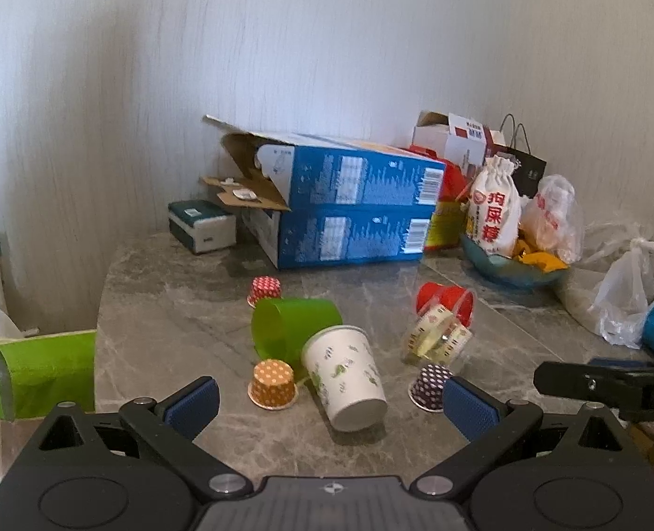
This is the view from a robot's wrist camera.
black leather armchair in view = no
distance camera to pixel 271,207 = 529 mm
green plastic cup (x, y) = 293,326
